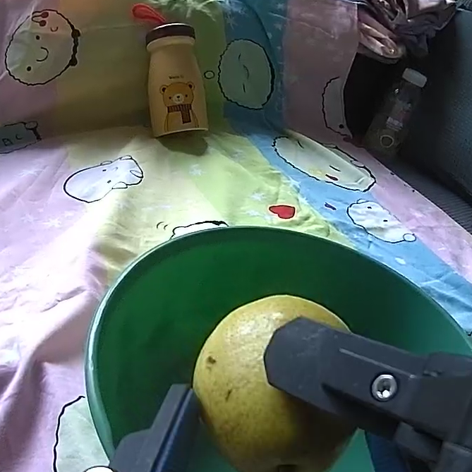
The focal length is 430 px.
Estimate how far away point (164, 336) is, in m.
0.24
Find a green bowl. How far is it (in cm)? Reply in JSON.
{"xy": [158, 314], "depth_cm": 22.7}
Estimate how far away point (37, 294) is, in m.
0.25
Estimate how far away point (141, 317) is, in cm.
21.3
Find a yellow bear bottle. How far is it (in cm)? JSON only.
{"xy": [178, 104], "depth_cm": 44.1}
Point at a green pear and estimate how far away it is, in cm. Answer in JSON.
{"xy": [279, 442], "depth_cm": 10.0}
